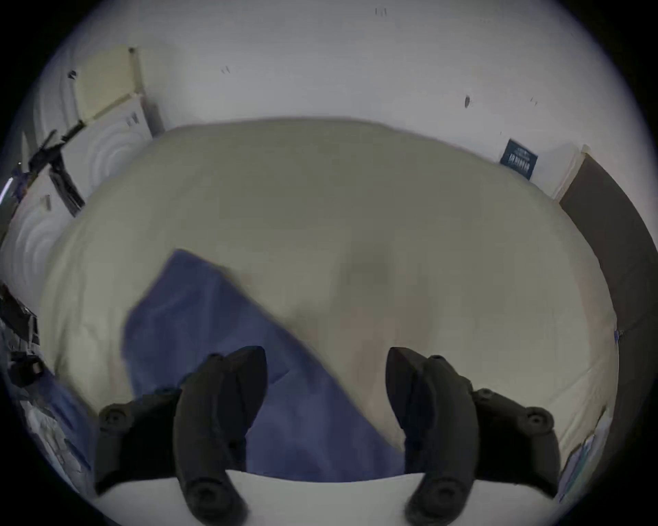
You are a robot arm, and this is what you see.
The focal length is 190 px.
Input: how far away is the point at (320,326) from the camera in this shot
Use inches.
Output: 6.0 inches.
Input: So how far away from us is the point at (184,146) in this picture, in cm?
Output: 41.1 centimeters.
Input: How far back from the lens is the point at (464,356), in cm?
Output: 13.6 centimeters.
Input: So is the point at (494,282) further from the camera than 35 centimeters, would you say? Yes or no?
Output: No.
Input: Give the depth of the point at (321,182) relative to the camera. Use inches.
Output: 10.6 inches.
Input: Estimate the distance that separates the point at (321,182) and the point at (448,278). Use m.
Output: 0.212 meters.
